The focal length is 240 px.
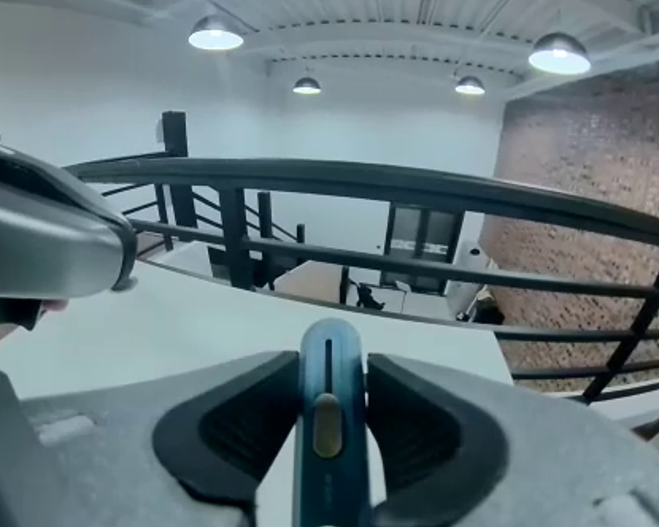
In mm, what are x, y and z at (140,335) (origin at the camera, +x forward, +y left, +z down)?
(360, 329, 135)

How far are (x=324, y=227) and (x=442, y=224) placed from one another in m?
3.101

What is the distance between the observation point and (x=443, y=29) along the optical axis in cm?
234.2

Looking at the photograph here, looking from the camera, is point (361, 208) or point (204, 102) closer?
point (204, 102)

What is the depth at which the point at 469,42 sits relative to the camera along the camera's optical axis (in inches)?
92.84

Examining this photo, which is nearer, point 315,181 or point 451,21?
point 315,181

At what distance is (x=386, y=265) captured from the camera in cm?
56.3

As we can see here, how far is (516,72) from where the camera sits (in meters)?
3.269

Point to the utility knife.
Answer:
(329, 453)

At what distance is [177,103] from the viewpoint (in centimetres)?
285.3

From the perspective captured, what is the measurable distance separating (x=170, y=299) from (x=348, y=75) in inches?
227.04

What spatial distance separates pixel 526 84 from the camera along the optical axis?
2848mm

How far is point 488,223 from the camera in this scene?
16.973ft

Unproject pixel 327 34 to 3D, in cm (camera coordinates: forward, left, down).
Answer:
(275.4, 5.0, -353.3)

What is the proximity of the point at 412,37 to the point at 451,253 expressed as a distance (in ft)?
17.060

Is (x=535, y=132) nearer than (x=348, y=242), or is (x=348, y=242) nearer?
(x=535, y=132)

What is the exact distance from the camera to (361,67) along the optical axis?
13.715 ft

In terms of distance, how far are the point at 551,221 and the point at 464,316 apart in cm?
621.6
